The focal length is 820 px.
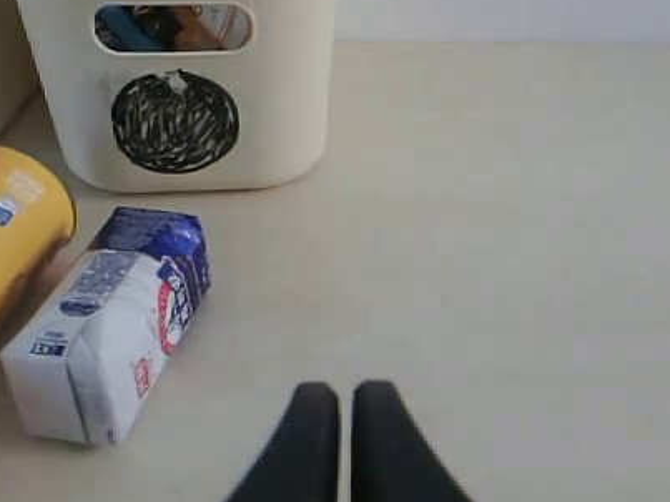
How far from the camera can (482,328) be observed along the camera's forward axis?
0.392 meters

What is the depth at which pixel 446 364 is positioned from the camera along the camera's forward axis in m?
0.374

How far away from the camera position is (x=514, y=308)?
0.404m

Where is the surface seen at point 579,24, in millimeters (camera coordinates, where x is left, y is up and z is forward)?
(-196, 182, 649)

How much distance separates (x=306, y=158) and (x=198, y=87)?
0.085 metres

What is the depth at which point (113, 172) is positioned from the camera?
0.470 meters

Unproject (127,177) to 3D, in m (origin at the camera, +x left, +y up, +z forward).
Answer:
(0.119, 0.042, 0.471)

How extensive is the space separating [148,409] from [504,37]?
1.458 feet

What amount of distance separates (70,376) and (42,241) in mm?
98

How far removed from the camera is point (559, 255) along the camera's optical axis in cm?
43.8

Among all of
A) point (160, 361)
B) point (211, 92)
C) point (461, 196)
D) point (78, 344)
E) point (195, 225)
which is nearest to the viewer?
point (78, 344)

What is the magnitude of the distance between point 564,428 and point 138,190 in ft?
0.891

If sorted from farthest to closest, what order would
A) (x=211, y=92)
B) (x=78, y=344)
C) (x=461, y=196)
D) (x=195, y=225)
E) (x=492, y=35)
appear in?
(x=492, y=35) → (x=461, y=196) → (x=211, y=92) → (x=195, y=225) → (x=78, y=344)

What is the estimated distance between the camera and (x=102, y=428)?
1.082ft

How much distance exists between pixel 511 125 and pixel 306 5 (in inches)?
7.68

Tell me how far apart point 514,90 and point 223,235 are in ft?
0.868

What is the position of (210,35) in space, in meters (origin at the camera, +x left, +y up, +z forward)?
(0.073, 0.126, 0.478)

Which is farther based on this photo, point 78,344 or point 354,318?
point 354,318

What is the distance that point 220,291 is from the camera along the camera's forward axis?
41.4 centimetres

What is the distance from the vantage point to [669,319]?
39.8cm

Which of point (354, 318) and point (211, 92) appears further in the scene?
point (211, 92)

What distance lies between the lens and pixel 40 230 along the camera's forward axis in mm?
386

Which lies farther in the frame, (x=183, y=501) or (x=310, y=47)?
(x=310, y=47)
